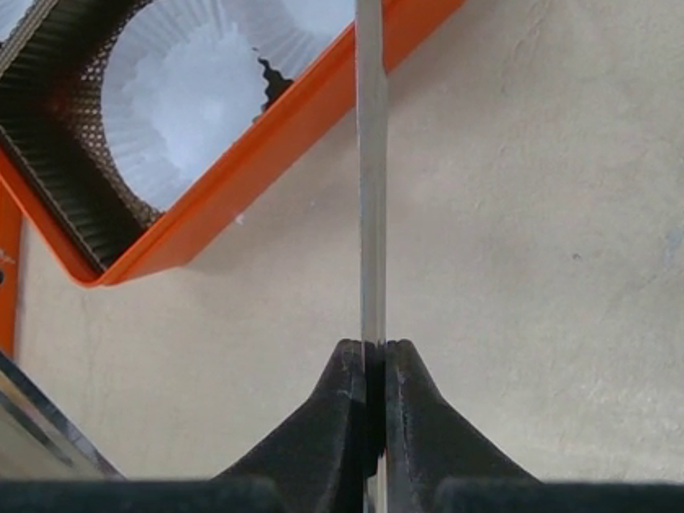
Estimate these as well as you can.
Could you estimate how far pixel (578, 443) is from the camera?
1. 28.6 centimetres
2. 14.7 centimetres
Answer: 1. 28.6 centimetres
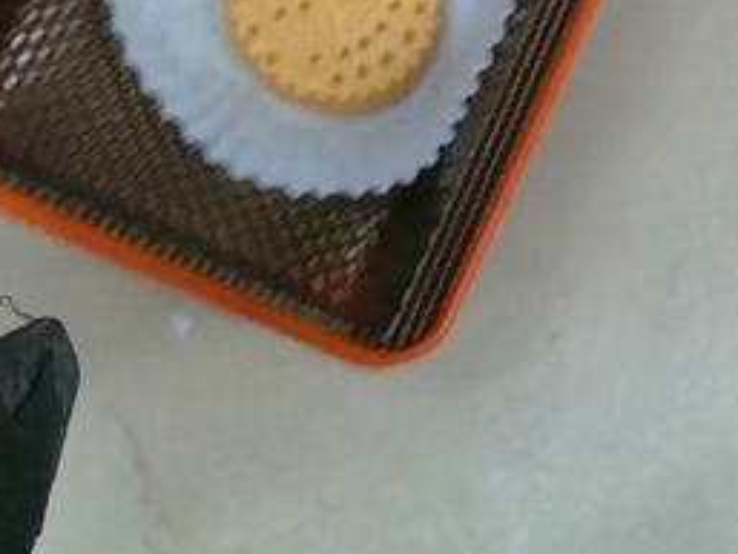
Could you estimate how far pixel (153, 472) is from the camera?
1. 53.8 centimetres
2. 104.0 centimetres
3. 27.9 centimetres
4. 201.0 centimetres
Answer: 3. 27.9 centimetres
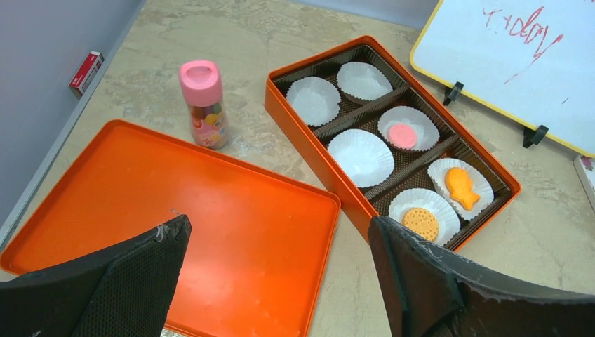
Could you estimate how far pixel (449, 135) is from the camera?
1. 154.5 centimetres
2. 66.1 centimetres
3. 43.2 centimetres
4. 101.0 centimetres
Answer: 3. 43.2 centimetres
